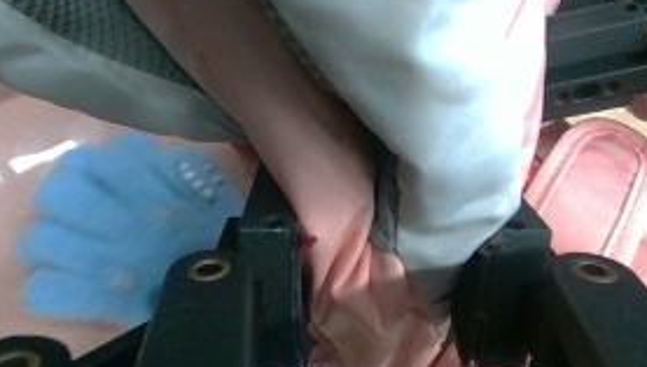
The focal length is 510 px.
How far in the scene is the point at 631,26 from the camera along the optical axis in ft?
0.338

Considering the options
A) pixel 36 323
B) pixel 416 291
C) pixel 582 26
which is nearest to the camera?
pixel 416 291

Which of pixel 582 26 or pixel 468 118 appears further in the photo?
pixel 582 26

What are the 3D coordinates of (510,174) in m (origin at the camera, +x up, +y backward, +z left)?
(0.001, -0.074, -0.027)

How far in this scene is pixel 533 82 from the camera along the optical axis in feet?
0.244

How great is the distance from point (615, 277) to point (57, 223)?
0.204 m

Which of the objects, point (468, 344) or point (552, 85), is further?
point (552, 85)

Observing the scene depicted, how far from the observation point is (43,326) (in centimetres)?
20.9

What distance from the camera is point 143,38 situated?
0.089m

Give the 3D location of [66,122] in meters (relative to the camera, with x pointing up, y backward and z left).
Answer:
(0.028, -0.234, 0.119)

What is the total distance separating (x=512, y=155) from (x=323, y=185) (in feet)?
0.094

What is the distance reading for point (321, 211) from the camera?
81mm

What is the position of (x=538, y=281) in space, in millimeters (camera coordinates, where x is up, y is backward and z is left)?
(-15, -78, -33)

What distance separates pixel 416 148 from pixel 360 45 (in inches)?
0.62

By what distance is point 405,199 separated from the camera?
7.5 cm

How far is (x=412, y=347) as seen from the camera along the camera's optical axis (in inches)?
3.45

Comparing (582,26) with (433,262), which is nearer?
(433,262)

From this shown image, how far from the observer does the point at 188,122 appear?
92 mm

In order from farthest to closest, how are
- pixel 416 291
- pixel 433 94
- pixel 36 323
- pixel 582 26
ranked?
pixel 36 323, pixel 582 26, pixel 416 291, pixel 433 94

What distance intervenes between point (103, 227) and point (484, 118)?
18.1cm

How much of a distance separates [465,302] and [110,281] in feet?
0.548

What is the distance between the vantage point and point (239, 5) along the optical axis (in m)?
0.072
